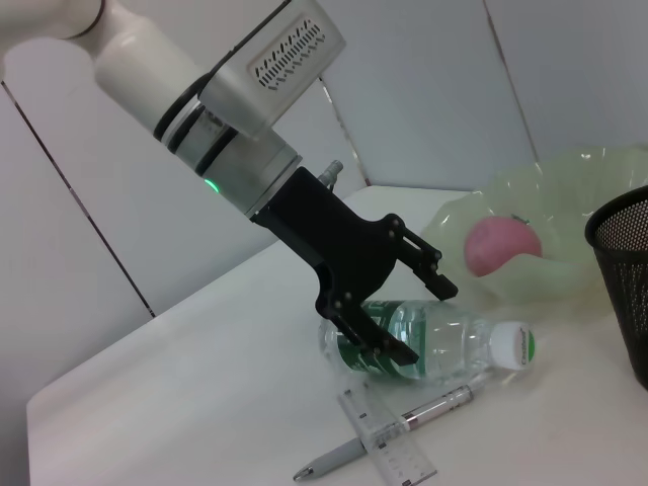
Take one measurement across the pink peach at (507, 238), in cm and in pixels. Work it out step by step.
Real size ≈ 6.1 cm
Opposite edges: (463, 254), (532, 230)
Apparent size = √((532 − 463)² + (254 − 230)²) = 73 px
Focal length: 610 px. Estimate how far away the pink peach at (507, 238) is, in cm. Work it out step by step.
Depth = focal length × real size / apparent size = 610 × 6.1 / 73 = 51.0 cm
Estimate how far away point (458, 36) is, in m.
0.67
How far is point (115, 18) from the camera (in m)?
0.39
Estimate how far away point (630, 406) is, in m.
0.37
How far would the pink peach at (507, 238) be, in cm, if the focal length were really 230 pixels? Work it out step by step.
Depth = focal length × real size / apparent size = 230 × 6.1 / 73 = 19.2 cm
